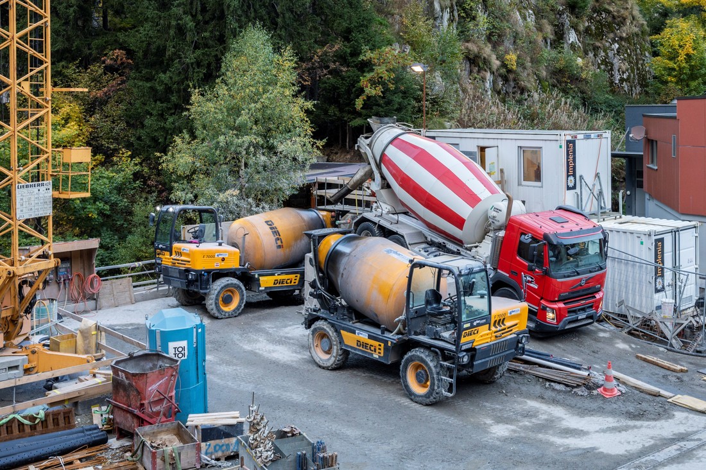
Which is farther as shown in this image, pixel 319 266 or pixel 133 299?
pixel 133 299

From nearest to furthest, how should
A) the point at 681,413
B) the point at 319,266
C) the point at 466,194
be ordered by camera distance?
the point at 681,413 < the point at 319,266 < the point at 466,194

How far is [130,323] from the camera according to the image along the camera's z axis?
1880cm

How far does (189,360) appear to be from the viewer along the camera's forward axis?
12.5m

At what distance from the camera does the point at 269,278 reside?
63.8 ft

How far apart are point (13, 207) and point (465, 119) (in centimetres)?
2428

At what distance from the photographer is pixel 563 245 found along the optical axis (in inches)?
634

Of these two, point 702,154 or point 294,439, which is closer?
point 294,439

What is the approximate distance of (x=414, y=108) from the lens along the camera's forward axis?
1321 inches

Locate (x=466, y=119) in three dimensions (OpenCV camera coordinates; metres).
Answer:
(5.26, -5.38, 34.97)

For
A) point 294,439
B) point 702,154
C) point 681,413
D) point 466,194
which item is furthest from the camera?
point 702,154

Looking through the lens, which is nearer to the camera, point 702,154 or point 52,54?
point 702,154

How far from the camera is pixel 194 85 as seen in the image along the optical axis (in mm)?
28188

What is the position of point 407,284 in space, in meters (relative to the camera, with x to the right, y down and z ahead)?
(0.96, 0.86, 13.13)

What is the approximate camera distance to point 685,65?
47.3 metres

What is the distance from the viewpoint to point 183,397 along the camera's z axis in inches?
488

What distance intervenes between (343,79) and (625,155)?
11.7m

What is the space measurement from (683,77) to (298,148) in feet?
111

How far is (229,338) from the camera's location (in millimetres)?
17312

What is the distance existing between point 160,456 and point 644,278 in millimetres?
12029

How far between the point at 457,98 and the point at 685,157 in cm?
1496

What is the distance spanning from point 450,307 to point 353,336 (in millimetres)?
2356

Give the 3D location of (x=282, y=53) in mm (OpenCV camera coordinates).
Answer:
(-2678, -6846, 28422)
